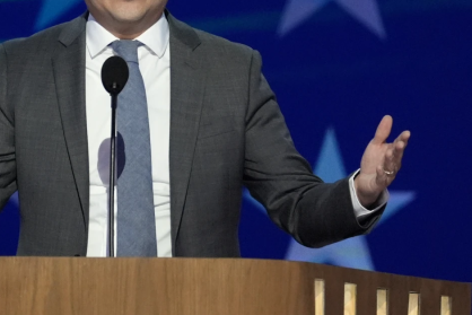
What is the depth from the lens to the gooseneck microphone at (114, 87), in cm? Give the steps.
Edge pixels: (112, 56), (112, 257)
True size across the view ~ 25.2 cm
Size in pixels = 257 - 56 = 201 px
Focal length ~ 7270 px
Distance = focal length * true size / size in pixels = 7270 * 25.2 / 201 = 911.5 cm
